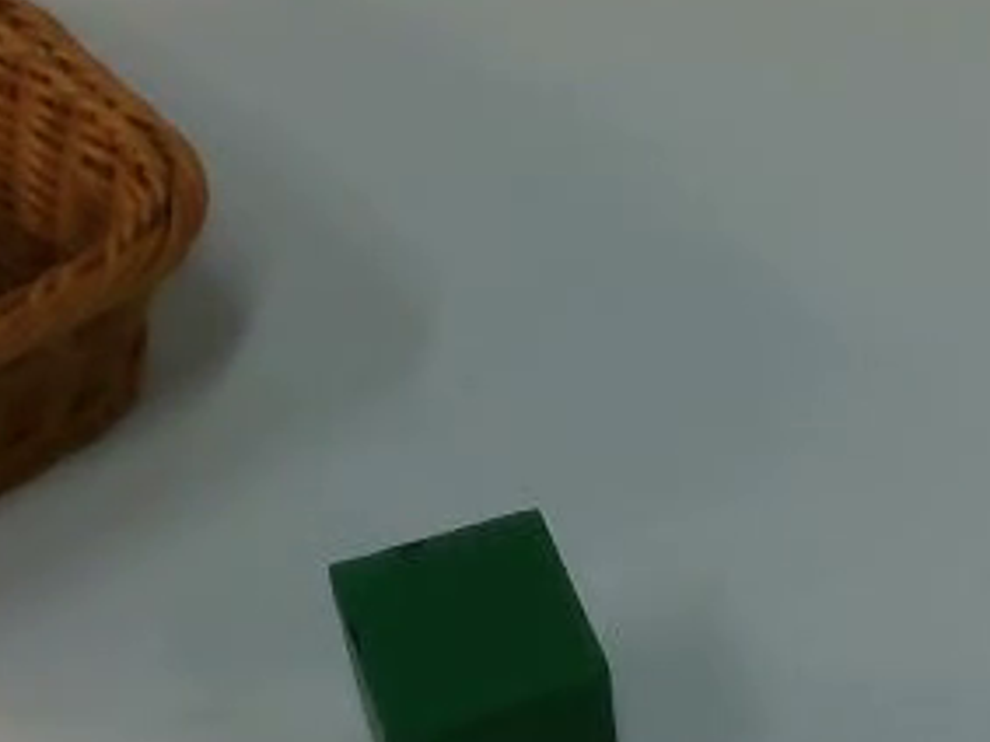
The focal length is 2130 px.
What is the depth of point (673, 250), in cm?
59.1
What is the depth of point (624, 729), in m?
0.485
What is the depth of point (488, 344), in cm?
57.0
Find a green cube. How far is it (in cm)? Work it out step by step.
Position in the image: (477, 663)
Endpoints: (371, 716), (598, 645)
Span in the image = sqrt((598 - 371)**2 + (716 - 645)**2) = 238 px
Real span ~ 4.9 cm
Distance = focal length * real span / span in the image = 2130 * 4.9 / 238 = 43.9 cm
